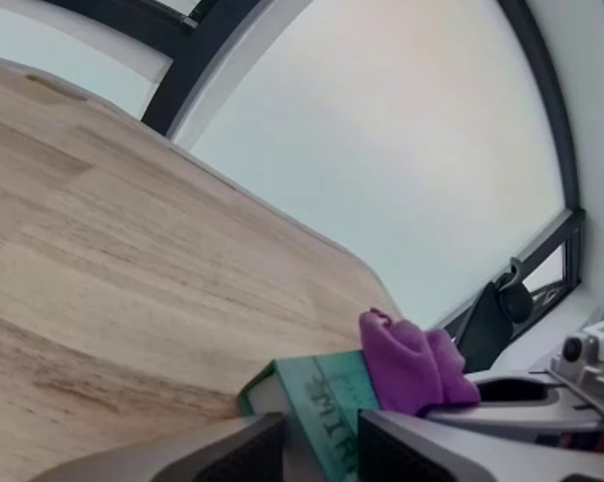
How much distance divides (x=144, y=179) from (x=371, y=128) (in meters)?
0.67

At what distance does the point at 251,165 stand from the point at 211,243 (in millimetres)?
576

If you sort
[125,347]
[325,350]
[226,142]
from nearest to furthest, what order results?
[125,347], [325,350], [226,142]

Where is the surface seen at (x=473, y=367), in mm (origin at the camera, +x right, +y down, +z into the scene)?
(526, 362, 561)

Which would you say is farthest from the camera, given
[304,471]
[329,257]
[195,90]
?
[195,90]

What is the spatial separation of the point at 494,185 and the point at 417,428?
3.527 feet

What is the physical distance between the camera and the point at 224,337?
0.449ft

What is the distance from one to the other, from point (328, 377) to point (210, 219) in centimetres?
19.0

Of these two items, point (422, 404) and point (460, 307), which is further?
point (460, 307)

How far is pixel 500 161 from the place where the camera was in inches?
30.06

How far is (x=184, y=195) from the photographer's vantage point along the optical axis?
236mm

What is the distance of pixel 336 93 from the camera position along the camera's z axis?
65.2 cm

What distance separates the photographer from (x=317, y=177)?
765 mm

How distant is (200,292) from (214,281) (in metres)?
0.02

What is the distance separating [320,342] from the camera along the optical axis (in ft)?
0.65

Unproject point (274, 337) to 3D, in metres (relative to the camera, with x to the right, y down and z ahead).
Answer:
(-0.021, 0.070, 0.166)

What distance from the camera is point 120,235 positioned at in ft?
0.47

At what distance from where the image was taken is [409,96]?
2.168 ft

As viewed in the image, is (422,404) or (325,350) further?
(325,350)

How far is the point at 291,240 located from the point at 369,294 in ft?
0.54

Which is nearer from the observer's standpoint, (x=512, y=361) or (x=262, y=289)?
(x=262, y=289)

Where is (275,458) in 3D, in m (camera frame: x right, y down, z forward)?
(-0.012, 0.086, 0.071)

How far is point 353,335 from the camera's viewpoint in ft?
0.81
